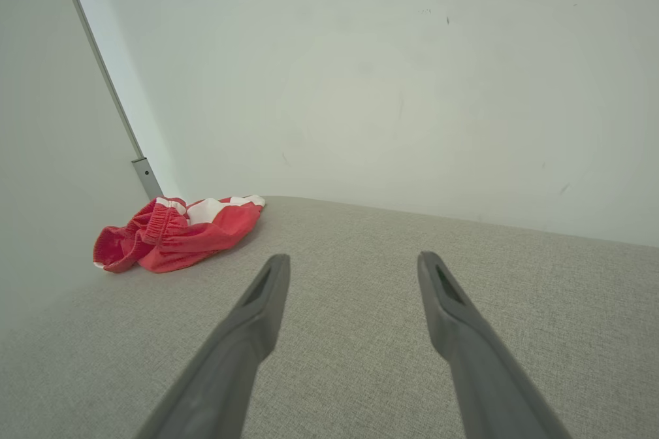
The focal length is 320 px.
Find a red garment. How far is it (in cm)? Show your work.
Location: (174, 233)
Opposite edges: (177, 199), (179, 269)
Apparent span = sqrt((179 - 177)**2 + (269 - 199)**2) = 70 px
Actual span ~ 8.5 cm
Distance from the camera = focal length * actual span / apparent span = 320 * 8.5 / 70 = 38.9 cm
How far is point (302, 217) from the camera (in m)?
0.486
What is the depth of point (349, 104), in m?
0.614
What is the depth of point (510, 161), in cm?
51.1
